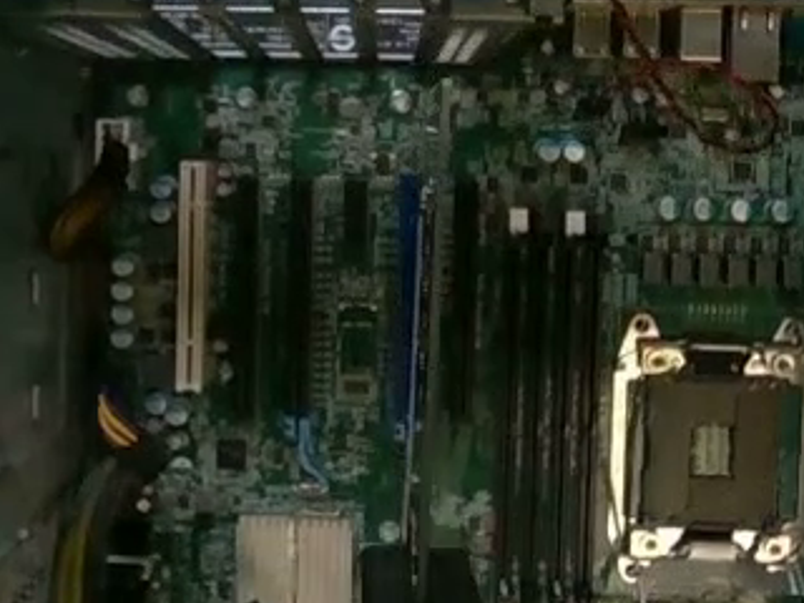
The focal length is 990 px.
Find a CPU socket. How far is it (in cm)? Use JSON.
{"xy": [717, 418], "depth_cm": 37.4}
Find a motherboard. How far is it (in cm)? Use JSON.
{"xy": [536, 312], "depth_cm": 37.5}
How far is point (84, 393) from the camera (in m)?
0.379
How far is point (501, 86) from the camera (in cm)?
37.6
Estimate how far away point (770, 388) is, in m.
0.372
